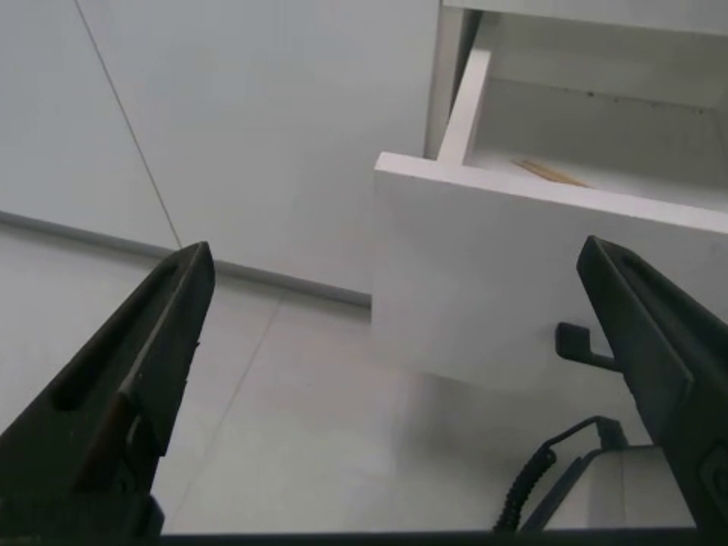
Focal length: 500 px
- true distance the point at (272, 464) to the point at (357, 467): 123 mm.
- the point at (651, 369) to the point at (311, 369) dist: 736 mm.
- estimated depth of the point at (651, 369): 97 mm.
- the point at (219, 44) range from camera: 515 mm.
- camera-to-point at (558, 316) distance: 330 mm.
